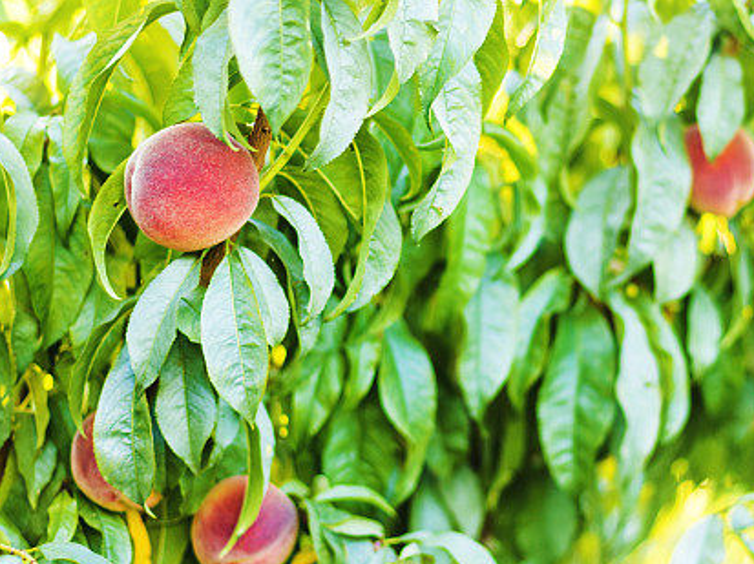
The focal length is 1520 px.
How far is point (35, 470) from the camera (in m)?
0.861
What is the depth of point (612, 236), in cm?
107.2
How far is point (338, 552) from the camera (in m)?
0.920
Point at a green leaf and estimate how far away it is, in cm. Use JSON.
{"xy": [272, 15], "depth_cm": 67.3}
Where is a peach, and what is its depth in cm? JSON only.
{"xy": [190, 187], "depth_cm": 73.2}
